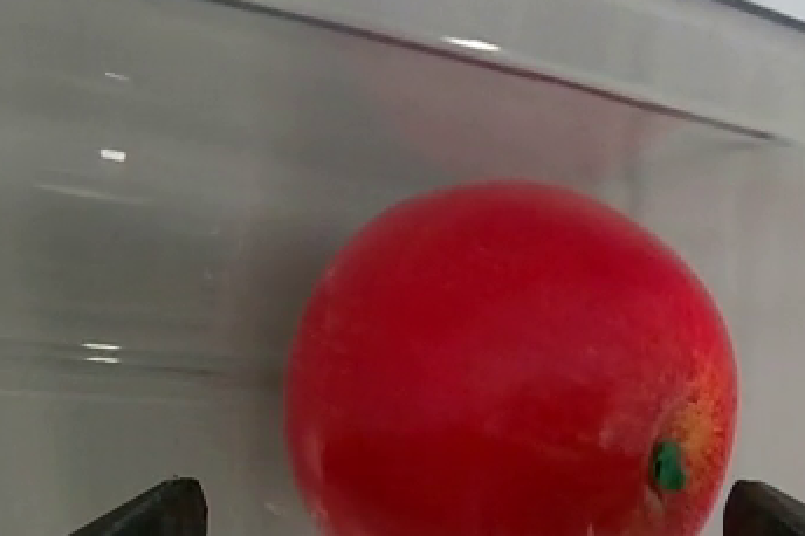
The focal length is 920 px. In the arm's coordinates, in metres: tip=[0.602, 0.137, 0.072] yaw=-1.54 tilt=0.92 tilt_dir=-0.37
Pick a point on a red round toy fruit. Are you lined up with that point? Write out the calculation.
Red round toy fruit: at (511, 406)
Going straight down, the gripper lands at: (459, 501)
Offset right in the image ≈ -0.002 m
Offset up in the image ≈ 0.016 m
Image right, in the arm's axes = (cos(yaw), sin(yaw)) = (cos(-1.54), sin(-1.54)) = (0.031, -1.000)
Image up, in the arm's axes = (-sin(yaw), cos(yaw)) = (1.000, 0.031)
Move = offset right × image right + offset up × image up = -0.002 × (0.031, -1.000) + 0.016 × (1.000, 0.031) = (0.016, 0.002) m
Target = tip + move = (0.602, 0.137) + (0.016, 0.002) = (0.618, 0.139) m
Length of the move = √(0.016² + 0.002²) = 0.016 m
Lined up (within 0.02 m)? 0.016 < 0.02, so yes
